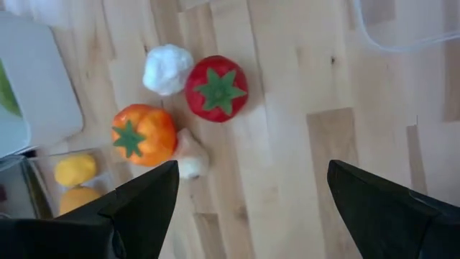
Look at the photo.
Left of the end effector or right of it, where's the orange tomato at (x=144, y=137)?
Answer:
left
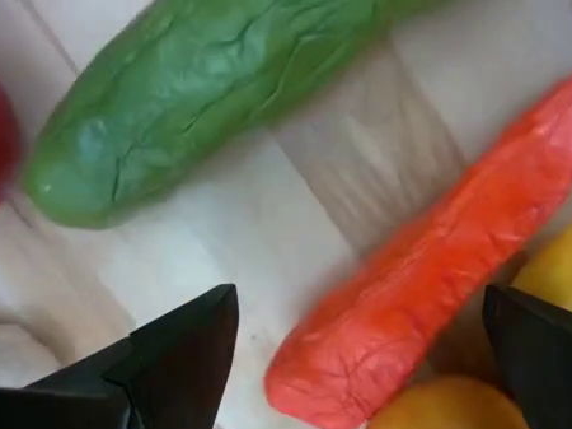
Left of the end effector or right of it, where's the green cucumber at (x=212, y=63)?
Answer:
left
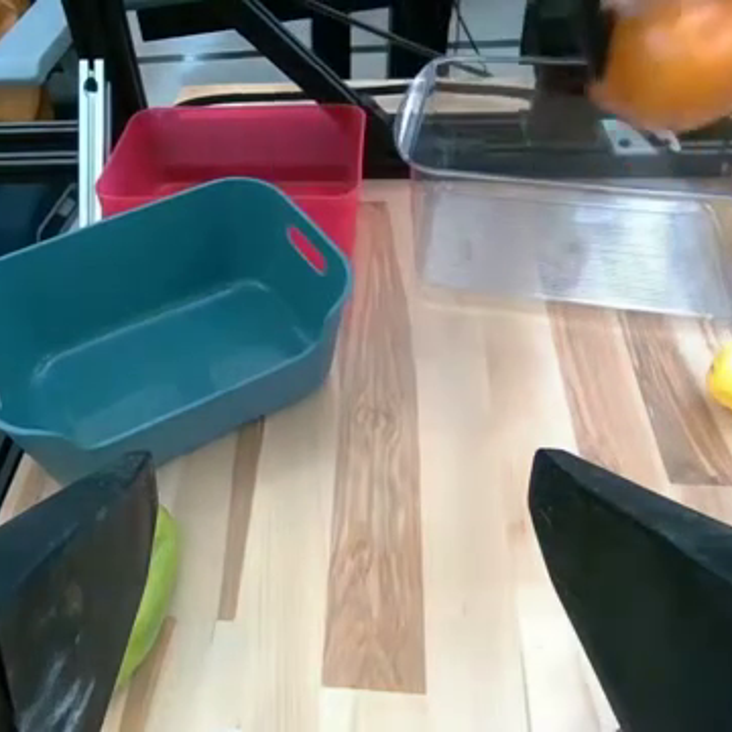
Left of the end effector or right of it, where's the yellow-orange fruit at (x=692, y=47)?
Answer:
right
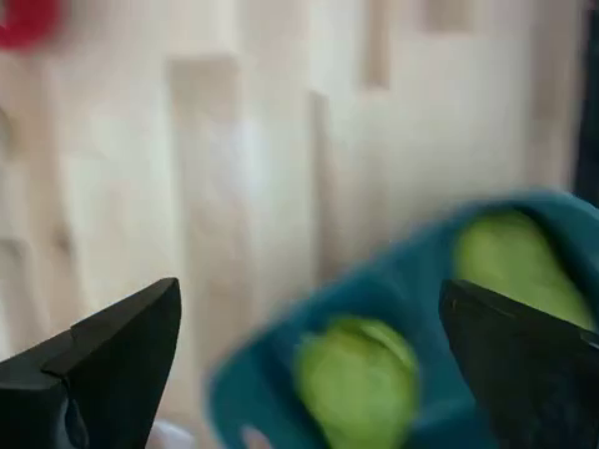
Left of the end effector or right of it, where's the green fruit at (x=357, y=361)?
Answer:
right
